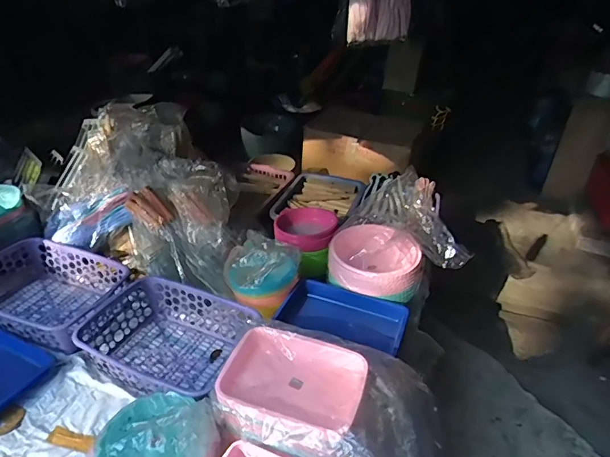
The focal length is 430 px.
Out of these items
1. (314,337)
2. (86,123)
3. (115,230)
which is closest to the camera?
(314,337)

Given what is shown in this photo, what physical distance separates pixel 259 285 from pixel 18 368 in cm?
69.1

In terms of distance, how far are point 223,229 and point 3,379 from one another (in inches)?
28.54

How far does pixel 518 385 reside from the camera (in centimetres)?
168.8

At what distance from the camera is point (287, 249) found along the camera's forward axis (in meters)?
1.28

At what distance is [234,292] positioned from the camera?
1306mm

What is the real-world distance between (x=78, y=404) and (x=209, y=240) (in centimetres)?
58.4

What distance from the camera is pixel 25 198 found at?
1.53 meters

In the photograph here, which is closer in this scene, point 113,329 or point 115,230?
point 113,329

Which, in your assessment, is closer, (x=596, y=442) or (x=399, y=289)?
(x=399, y=289)

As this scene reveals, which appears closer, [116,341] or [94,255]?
[116,341]

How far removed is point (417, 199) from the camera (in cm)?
156.9

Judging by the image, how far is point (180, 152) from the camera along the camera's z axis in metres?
1.72

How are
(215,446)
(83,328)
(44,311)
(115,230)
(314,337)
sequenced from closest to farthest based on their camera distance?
(215,446) → (314,337) → (83,328) → (44,311) → (115,230)

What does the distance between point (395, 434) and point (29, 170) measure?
1.64m

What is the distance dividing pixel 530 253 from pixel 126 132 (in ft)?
7.22

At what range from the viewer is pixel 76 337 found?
1134mm

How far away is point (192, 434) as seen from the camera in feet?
2.98

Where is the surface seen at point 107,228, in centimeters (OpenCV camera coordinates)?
(-70.3, -0.1, 154.3)

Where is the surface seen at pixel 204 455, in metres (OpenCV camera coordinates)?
(-0.209, 0.473, 0.905)

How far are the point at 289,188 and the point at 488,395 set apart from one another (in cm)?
112.6

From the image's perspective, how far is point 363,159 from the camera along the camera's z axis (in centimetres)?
245.3

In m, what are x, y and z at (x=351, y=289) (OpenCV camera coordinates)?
(0.142, 0.183, 1.310)
